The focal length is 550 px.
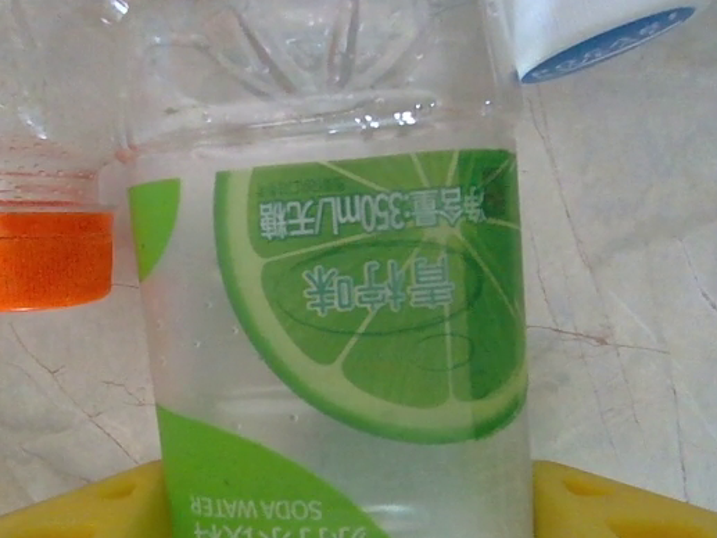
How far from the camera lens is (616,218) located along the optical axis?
0.117m

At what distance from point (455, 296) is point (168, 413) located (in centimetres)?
4.1

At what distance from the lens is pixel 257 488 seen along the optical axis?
6.7 centimetres

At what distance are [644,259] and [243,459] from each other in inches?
3.69

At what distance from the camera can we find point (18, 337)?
13.2cm

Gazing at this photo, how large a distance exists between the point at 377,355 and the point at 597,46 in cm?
5.4

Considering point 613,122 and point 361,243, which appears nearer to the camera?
point 361,243

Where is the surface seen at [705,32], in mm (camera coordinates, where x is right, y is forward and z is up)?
(70, 113, 48)

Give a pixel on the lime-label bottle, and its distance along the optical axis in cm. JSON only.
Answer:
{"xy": [337, 340], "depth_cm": 6.5}

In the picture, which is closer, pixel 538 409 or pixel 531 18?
pixel 531 18

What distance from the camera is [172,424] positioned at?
72 millimetres

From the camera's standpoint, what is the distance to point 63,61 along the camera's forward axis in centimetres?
8.6

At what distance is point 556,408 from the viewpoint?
121 millimetres

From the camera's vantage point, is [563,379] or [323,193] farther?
[563,379]

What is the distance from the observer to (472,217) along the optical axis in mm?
65

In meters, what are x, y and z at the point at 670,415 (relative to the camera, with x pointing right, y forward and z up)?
(0.068, 0.119, -0.032)

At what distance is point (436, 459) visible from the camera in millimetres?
66

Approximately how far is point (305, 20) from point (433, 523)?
6.4 cm
